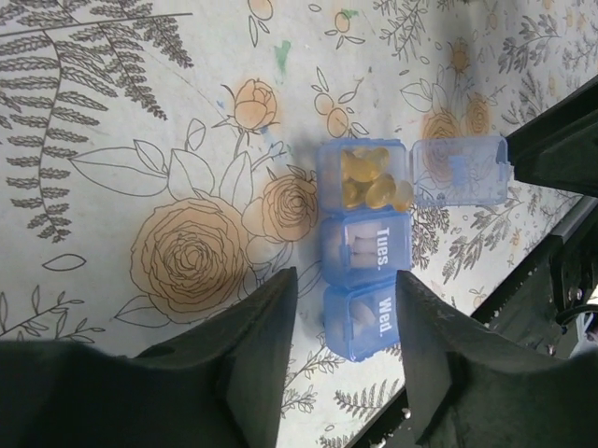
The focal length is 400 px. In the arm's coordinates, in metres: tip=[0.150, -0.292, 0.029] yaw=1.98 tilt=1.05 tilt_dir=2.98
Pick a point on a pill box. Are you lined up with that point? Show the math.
Pill box: at (361, 321)
Going straight down, the gripper lands at: (338, 277)
Offset right in the image ≈ 0.010 m
Offset up in the image ≈ -0.018 m
Image right, in the arm's axes = (cos(yaw), sin(yaw)) = (cos(1.98), sin(1.98)) = (-0.398, 0.917)
Image up, in the arm's axes = (-sin(yaw), cos(yaw)) = (-0.917, -0.398)
Move = offset right × image right + offset up × image up = 0.010 × (-0.398, 0.917) + (-0.018) × (-0.917, -0.398) = (0.013, 0.016) m
Goal = tip + move = (0.150, -0.292) + (0.013, 0.016) = (0.163, -0.276) m
Length of the move = √(0.013² + 0.016²) = 0.021 m
Lined up (within 0.02 m)? 0.021 ≥ 0.02, so no
